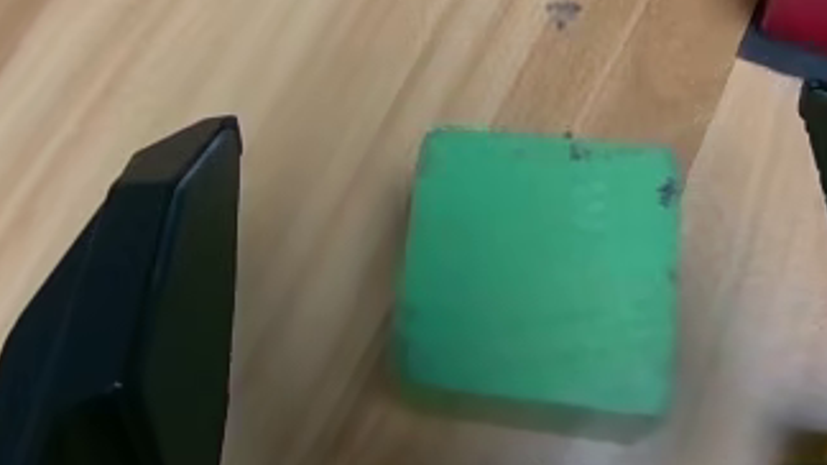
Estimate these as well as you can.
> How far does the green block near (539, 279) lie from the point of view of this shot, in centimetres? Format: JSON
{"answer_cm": 14.9}
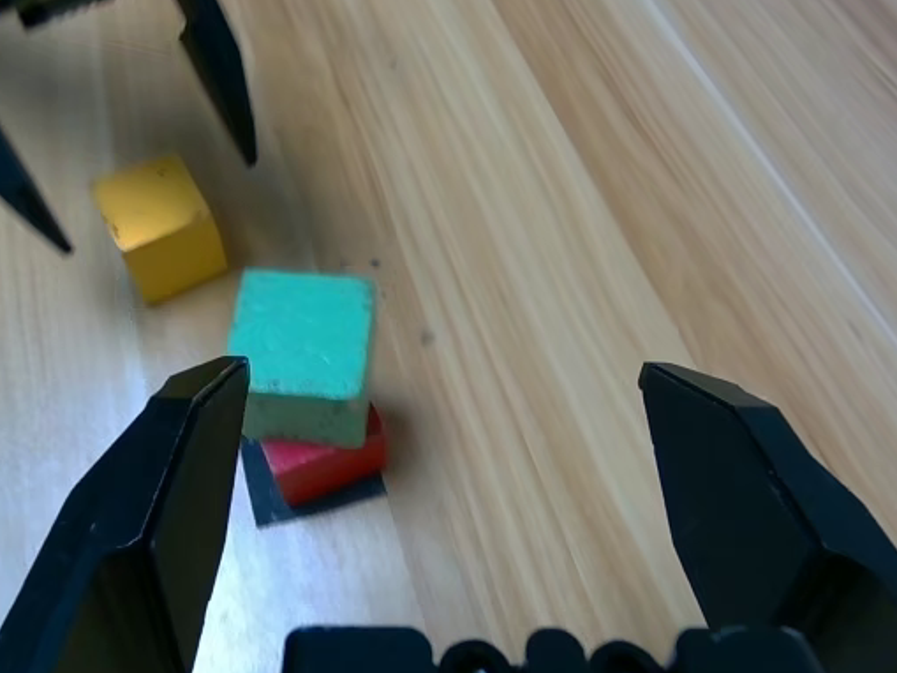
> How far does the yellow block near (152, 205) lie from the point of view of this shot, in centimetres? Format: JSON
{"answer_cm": 28.1}
